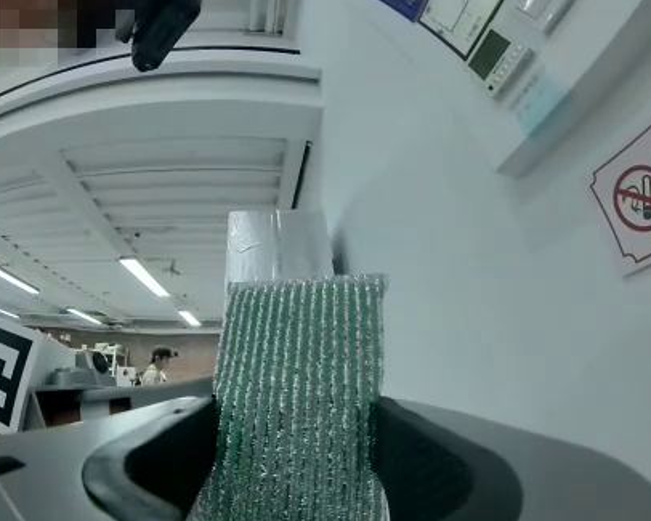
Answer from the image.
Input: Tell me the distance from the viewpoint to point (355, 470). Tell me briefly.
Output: Roughly 6.9 cm.
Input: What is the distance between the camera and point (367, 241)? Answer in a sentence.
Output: That's 74.1 cm.
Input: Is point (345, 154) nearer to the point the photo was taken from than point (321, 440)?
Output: No.
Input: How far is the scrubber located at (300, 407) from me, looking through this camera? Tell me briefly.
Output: Depth: 8.2 cm.
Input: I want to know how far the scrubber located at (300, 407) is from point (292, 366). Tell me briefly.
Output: Estimated: 1.7 cm.
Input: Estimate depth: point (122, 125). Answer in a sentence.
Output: That's 98.5 cm.
